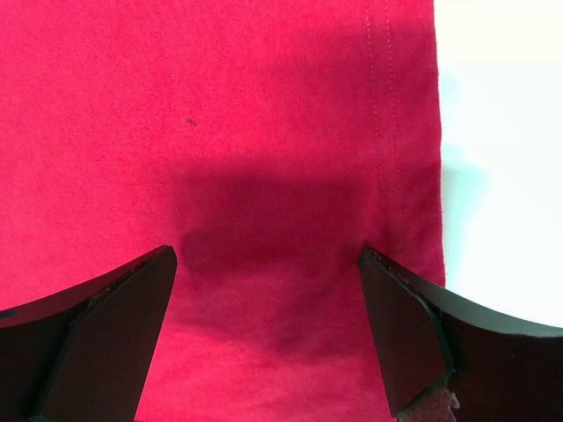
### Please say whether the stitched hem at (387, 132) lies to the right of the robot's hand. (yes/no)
Yes.

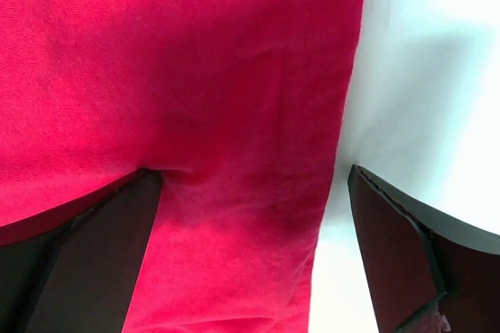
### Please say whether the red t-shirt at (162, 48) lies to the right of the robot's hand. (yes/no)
No.

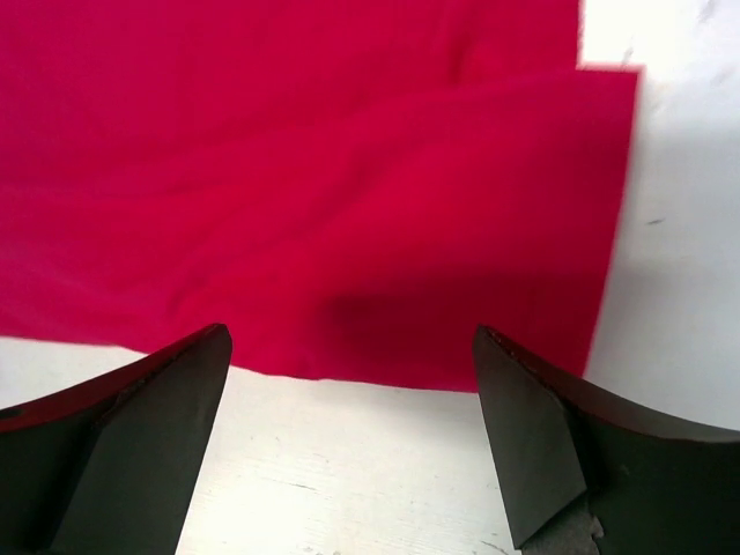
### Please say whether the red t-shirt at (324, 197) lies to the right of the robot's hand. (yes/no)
No.

